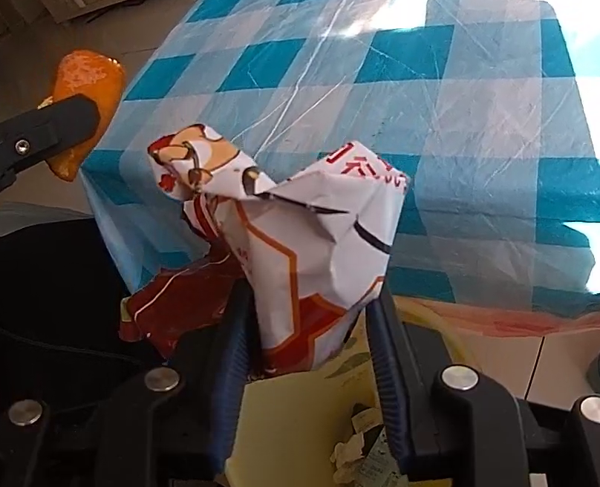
**Question:** If you measured from the camera, would the spot at pixel (263,358) or the spot at pixel (468,307) be closer?
**Answer:** spot at pixel (263,358)

**Question:** which one closer to camera, the spot at pixel (352,171) or the spot at pixel (44,25)?
**Answer:** spot at pixel (352,171)

**Question:** Camera-to-spot at pixel (191,139) range, in cm? No need to be exact. Leave out the unit.
**Answer:** 12

